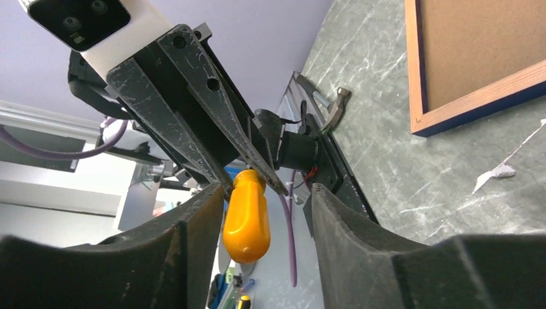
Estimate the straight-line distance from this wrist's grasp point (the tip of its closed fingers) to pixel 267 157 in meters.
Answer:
0.052

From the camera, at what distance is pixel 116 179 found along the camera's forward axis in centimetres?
303.1

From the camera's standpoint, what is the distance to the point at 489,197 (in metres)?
0.213

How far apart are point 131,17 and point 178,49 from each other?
0.124 feet

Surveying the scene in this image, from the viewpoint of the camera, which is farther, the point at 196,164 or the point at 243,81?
the point at 243,81

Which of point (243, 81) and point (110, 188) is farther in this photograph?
point (110, 188)

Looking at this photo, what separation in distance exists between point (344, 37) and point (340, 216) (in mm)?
476

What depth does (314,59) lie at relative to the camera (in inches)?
24.11

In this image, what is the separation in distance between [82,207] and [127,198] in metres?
2.697

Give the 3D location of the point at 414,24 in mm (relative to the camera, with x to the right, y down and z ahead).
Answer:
(150, -142, 304)

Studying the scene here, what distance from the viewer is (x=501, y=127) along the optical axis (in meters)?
0.215

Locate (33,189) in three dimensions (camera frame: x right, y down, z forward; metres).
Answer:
(-2.510, 0.374, 2.839)

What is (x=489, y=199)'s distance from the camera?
21.2 cm

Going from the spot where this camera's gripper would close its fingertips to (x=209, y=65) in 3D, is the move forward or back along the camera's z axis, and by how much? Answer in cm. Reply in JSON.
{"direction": "forward", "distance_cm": 2.4}

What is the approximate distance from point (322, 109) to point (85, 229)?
3.646 metres

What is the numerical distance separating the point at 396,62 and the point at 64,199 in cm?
368.4

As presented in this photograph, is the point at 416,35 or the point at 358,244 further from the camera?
the point at 416,35

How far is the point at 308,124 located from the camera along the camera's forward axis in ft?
1.770

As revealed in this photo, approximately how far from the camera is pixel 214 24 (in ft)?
1.997

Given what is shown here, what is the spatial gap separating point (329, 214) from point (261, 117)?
33.6 centimetres

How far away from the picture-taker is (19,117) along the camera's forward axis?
69.1 centimetres

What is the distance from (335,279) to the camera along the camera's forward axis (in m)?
0.078

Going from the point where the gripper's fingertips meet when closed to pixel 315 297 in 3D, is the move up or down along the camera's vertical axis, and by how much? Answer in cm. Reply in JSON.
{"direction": "down", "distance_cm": 19.3}

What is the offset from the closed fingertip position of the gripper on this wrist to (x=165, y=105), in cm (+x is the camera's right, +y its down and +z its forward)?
(-6.3, -4.8, 2.2)

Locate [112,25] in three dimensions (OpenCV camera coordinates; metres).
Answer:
(-0.102, -0.079, 0.172)

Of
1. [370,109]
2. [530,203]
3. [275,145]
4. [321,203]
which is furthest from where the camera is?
[275,145]

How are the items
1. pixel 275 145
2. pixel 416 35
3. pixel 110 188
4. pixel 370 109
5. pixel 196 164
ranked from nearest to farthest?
pixel 196 164
pixel 416 35
pixel 370 109
pixel 275 145
pixel 110 188
